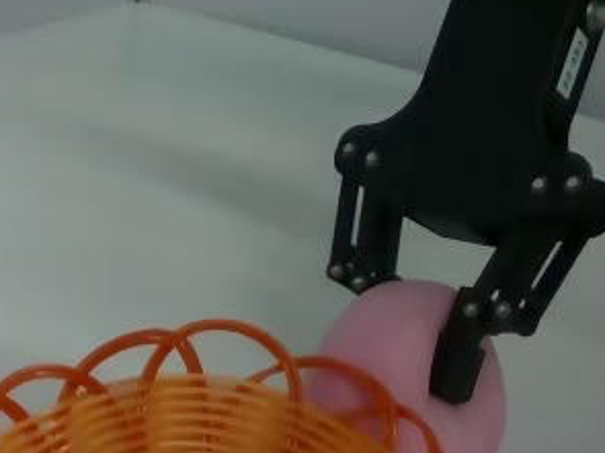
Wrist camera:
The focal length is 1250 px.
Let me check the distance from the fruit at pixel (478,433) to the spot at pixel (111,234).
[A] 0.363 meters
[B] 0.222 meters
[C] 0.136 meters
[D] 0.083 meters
B
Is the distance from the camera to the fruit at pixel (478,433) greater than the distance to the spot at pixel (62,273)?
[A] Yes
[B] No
B
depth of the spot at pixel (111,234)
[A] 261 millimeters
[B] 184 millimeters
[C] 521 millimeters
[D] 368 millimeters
C
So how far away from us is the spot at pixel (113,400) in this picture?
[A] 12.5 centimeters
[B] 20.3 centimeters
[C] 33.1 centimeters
C
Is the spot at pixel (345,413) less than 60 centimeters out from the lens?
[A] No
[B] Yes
B
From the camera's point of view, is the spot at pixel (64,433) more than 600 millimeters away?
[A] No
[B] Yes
A
